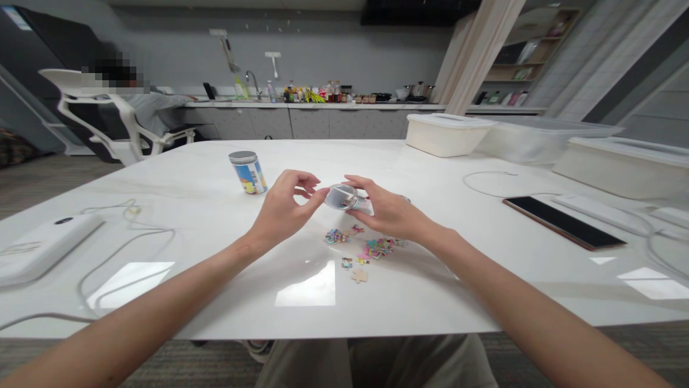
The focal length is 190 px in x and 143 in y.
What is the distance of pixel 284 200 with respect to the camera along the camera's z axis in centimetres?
21.7

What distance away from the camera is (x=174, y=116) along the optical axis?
1.726 meters

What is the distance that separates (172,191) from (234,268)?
39.9cm

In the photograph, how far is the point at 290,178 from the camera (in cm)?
22.5

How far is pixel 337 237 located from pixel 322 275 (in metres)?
0.082

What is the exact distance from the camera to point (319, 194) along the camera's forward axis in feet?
0.802

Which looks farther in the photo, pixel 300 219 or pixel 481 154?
pixel 481 154

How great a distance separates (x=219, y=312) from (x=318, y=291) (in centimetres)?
11.5

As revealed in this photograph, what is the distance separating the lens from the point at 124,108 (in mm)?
1183

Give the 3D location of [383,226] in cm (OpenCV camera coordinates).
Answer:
(5.1, 5.7, 25.1)

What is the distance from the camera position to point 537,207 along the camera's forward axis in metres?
0.420

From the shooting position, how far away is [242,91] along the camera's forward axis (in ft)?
6.683

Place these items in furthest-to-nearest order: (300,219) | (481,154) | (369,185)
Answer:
(481,154) → (369,185) → (300,219)

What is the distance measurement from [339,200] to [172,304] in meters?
0.252

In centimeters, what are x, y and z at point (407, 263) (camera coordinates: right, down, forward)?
(9.1, 13.5, 28.2)

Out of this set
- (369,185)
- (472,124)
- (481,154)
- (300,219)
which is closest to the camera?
(300,219)

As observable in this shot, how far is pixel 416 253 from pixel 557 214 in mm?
342

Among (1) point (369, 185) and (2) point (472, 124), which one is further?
(2) point (472, 124)

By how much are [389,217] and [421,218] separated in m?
0.040

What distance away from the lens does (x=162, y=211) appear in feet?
1.206

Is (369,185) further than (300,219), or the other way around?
(369,185)

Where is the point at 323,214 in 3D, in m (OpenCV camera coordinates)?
(-0.044, 0.056, 0.380)

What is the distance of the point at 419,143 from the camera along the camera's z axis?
0.759m
